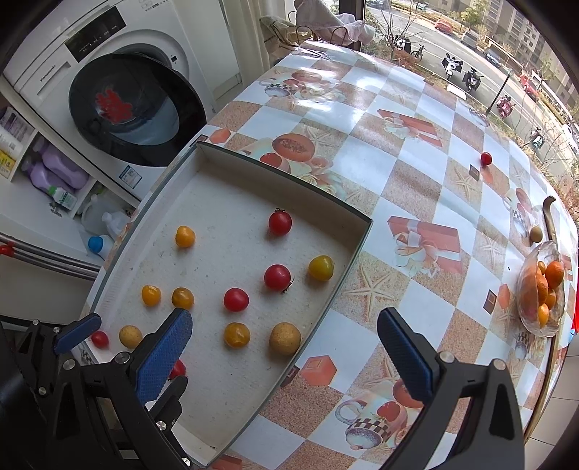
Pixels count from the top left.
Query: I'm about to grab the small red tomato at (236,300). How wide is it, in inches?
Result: 0.9 in wide.
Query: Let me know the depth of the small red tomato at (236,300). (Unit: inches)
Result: The small red tomato at (236,300) sits about 7.2 in away.
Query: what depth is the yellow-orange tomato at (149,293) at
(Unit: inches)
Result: Looks like 7.5 in.
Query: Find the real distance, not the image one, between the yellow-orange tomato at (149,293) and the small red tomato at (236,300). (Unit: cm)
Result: Estimated: 9.5 cm.
